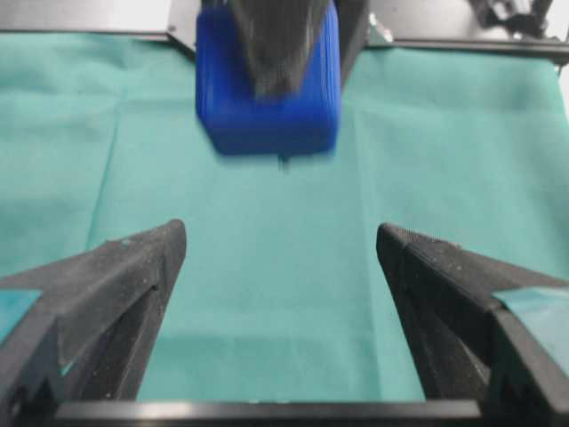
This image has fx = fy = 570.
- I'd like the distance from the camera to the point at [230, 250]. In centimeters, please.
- 46.7 cm
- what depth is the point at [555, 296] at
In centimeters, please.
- 9.9 cm
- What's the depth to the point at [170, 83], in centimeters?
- 57.7 cm
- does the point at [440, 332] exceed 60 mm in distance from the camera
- yes
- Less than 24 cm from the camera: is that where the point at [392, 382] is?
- no
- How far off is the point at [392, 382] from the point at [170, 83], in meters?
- 0.361 m
